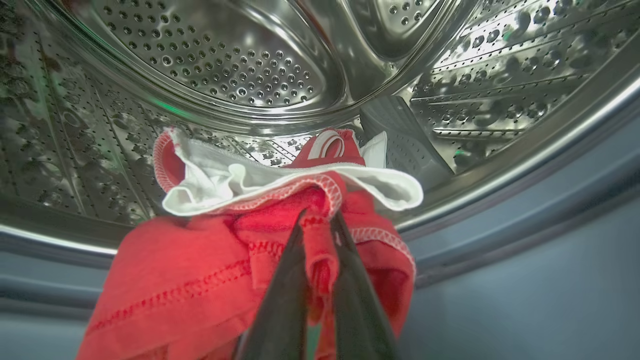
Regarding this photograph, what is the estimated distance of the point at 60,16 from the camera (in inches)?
10.19
